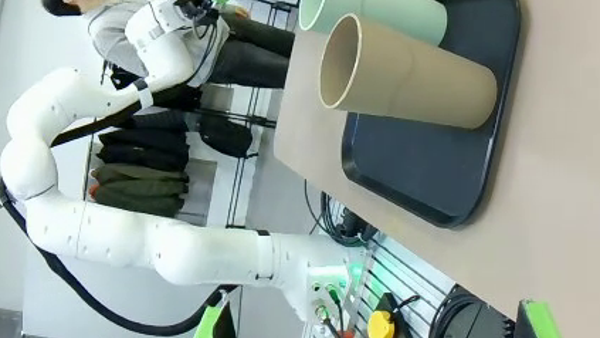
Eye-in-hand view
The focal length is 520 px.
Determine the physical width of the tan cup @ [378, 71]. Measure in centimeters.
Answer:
~7.0 centimeters.
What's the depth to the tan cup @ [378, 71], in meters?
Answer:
~0.422 meters.
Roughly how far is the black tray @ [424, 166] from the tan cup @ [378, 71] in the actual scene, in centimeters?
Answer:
~19.4 centimeters.
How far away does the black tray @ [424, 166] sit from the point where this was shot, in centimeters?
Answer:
~59.0 centimeters.
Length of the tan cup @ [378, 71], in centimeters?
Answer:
~17.2 centimeters.
